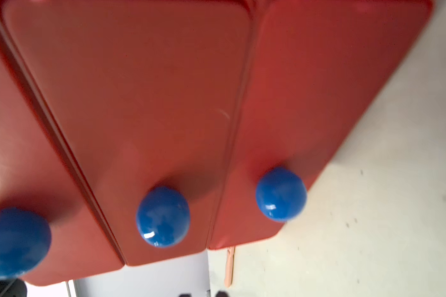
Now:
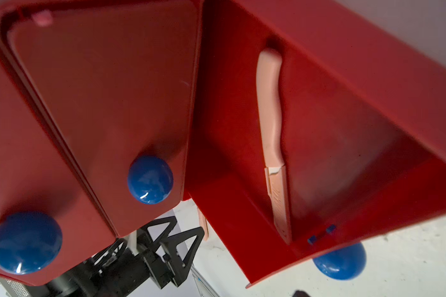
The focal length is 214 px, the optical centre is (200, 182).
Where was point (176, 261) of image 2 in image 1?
hidden
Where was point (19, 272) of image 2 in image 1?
out of view
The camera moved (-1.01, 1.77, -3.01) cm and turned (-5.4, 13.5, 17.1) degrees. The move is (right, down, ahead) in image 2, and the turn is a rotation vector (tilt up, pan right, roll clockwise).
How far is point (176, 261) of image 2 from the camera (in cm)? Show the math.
Match in image 1: hidden, so can't triangulate
Depth ≈ 31.0 cm
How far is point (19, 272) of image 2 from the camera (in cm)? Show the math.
Match in image 1: out of view, so can't triangulate
Depth ≈ 10.9 cm
